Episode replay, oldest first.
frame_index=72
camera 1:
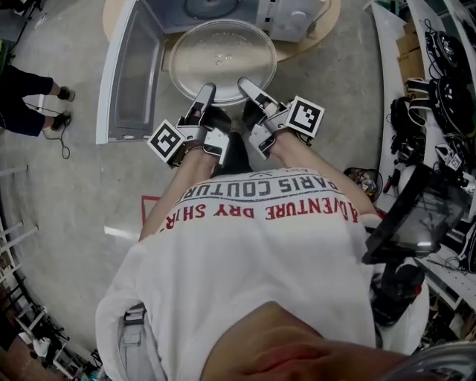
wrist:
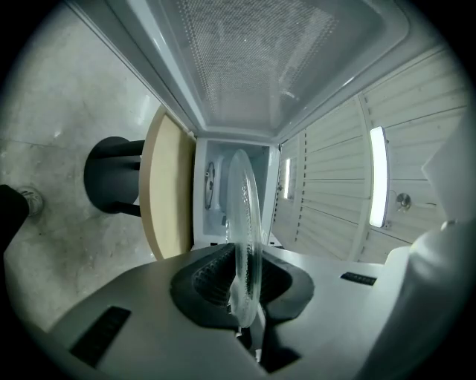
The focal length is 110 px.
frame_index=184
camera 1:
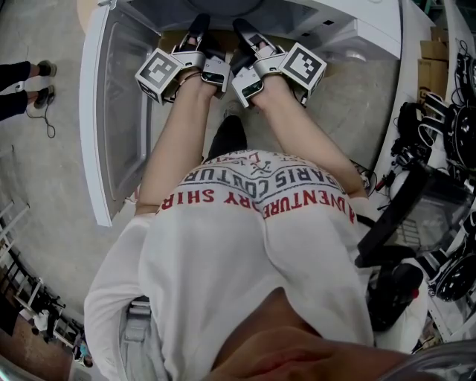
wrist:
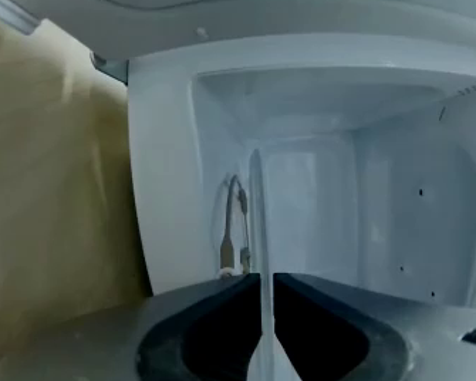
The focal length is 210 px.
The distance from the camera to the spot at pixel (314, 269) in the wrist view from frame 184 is 0.4 m.
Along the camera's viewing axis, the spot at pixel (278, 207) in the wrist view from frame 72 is 4.8 m out.
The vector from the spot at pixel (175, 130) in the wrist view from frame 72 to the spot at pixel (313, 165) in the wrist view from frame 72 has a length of 3.5 m.
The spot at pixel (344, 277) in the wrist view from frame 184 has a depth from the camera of 0.4 m.
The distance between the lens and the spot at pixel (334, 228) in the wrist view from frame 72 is 1.9 m.
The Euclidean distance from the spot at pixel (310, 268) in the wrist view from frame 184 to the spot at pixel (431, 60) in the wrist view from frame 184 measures 0.4 m.
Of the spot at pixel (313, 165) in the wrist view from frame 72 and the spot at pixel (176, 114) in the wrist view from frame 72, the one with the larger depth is the spot at pixel (313, 165) in the wrist view from frame 72.
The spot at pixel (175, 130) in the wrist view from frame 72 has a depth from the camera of 0.2 m.
